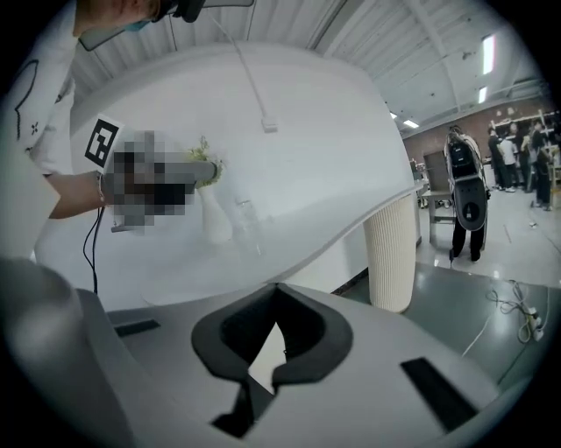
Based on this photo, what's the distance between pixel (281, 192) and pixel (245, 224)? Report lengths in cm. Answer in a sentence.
distance from pixel (281, 192) to pixel (245, 224) is roughly 30.0 centimetres

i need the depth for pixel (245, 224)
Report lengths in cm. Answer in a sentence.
Pixel (245, 224) appears at a camera distance of 75.5 centimetres.

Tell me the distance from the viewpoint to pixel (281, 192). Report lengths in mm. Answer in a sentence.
The depth of pixel (281, 192) is 825 millimetres.

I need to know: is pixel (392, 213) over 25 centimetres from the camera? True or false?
true

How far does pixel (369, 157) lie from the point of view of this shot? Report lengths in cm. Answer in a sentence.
Relative to the camera, pixel (369, 157) sits at a depth of 108.1 centimetres.

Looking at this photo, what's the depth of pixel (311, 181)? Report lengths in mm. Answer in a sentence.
Seen from the camera, pixel (311, 181) lies at a depth of 886 millimetres.

